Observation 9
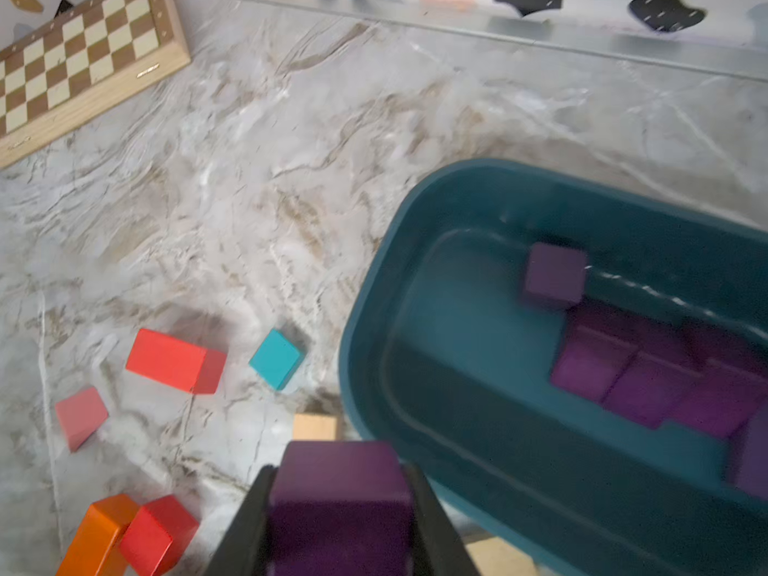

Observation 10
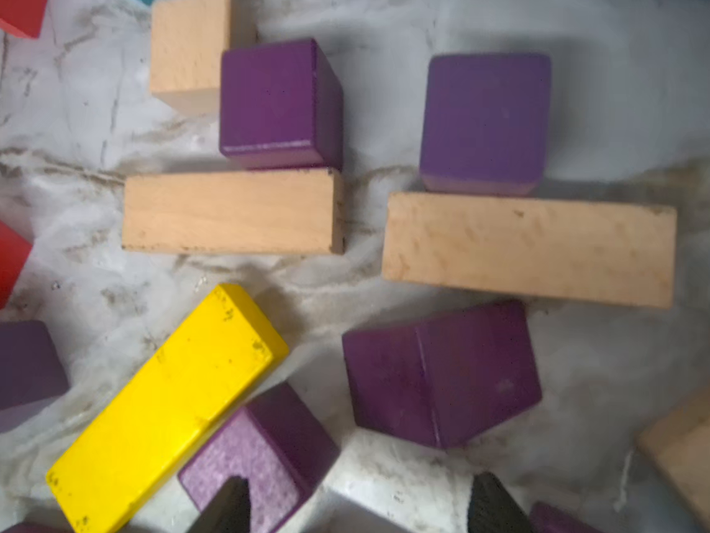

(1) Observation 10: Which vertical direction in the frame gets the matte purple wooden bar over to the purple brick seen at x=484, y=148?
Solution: up
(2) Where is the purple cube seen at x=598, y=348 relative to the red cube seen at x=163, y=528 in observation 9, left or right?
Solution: right
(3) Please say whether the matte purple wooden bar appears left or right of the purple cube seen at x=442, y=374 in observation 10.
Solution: left
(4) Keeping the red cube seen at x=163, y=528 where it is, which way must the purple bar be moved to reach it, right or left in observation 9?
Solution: left
